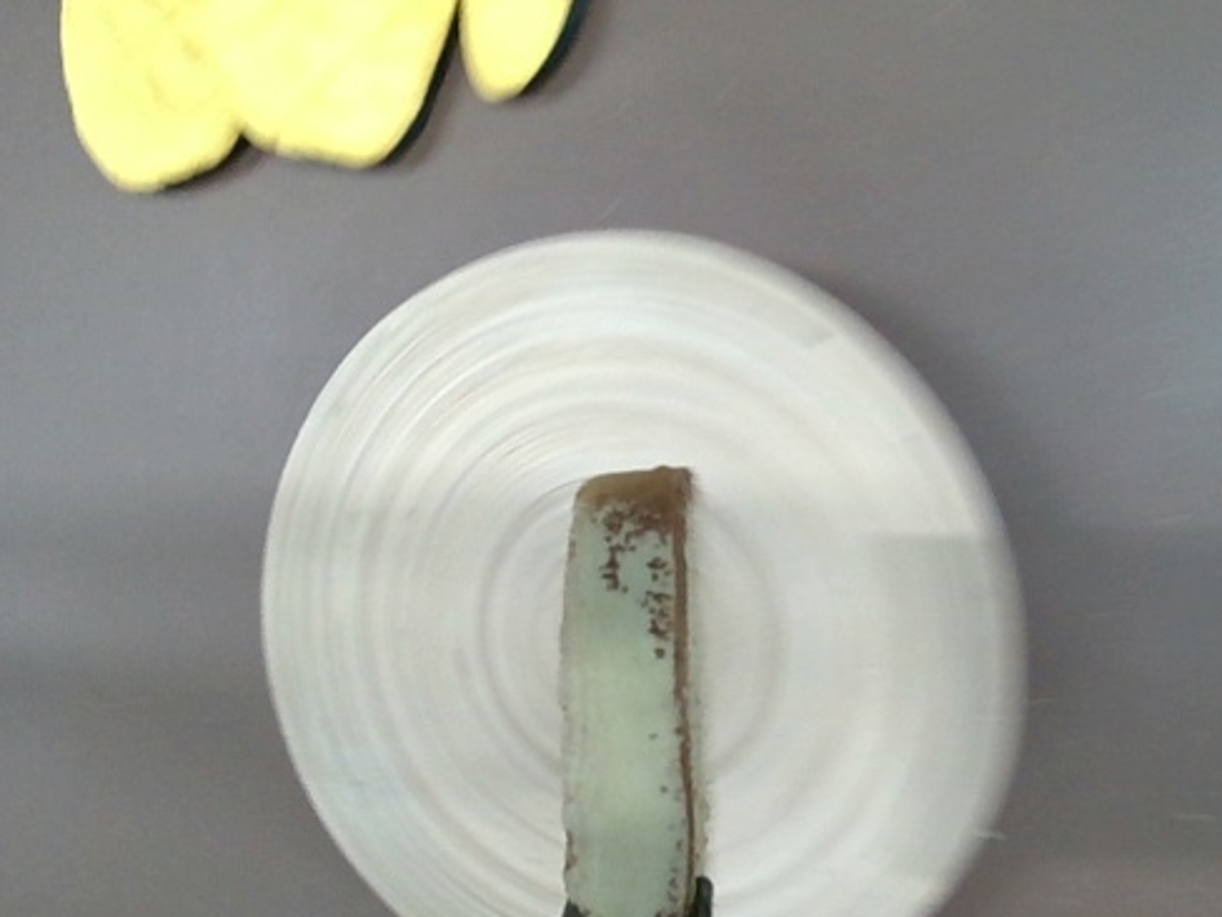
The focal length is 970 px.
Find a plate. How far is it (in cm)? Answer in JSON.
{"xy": [857, 610], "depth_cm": 35.4}
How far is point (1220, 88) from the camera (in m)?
0.316
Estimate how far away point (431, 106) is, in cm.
39.5
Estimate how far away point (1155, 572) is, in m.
0.343
